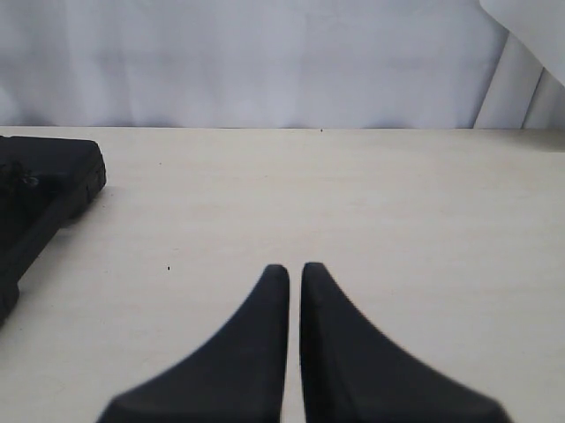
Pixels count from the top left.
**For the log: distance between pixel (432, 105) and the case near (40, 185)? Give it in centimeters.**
about 59.0 centimeters

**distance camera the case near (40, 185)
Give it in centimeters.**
about 41.8 centimeters

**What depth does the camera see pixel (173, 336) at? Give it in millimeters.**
about 342 millimeters

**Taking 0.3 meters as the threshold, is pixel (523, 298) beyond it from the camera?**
yes

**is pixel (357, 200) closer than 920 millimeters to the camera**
yes

